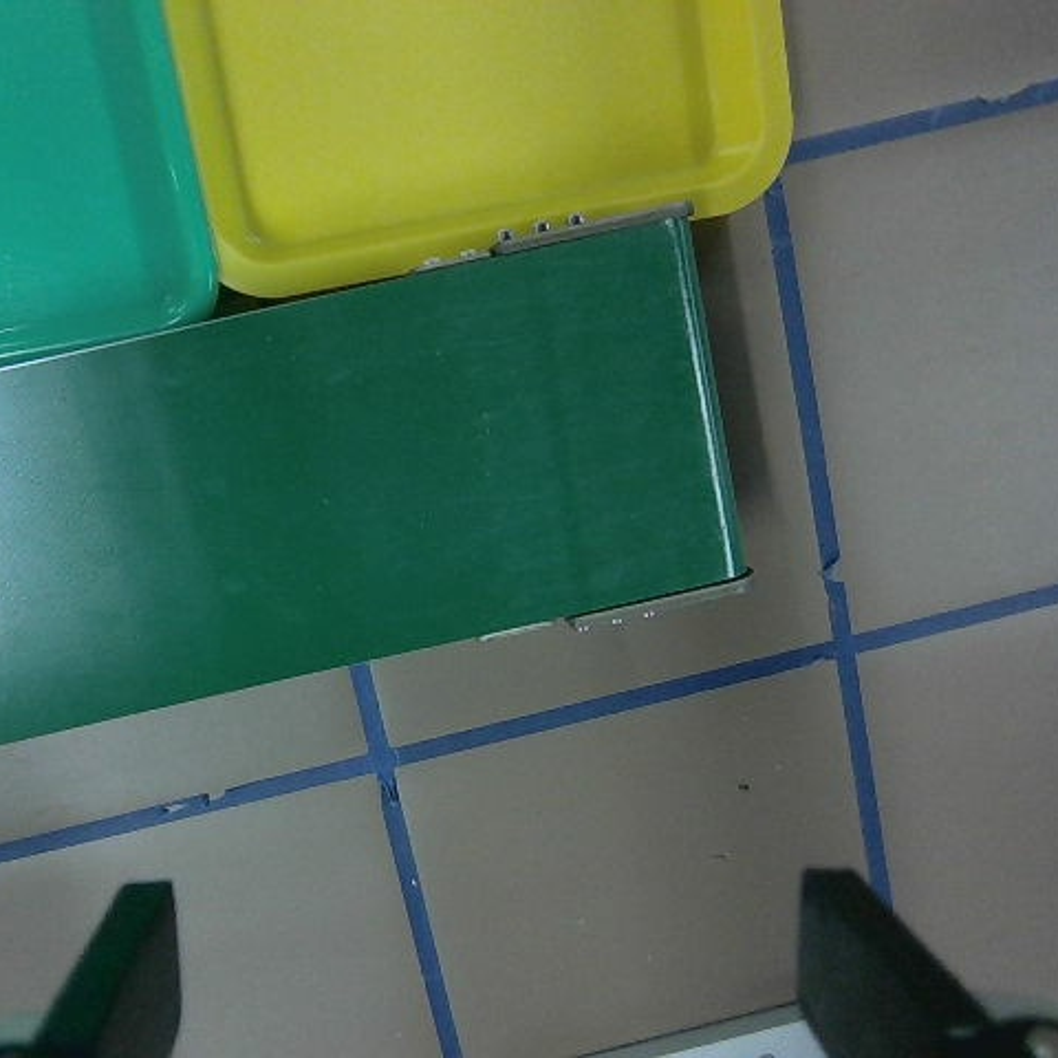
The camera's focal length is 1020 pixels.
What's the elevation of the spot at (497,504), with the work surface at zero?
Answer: 7.0 centimeters
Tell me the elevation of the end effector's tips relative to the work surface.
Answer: 33.5 centimeters
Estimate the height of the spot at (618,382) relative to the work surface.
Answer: 6.8 centimeters
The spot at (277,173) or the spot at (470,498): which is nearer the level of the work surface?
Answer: the spot at (277,173)
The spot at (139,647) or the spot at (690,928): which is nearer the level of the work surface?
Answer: the spot at (690,928)
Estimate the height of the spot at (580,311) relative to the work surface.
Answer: 6.8 centimeters
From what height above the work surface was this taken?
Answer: 48.1 centimeters
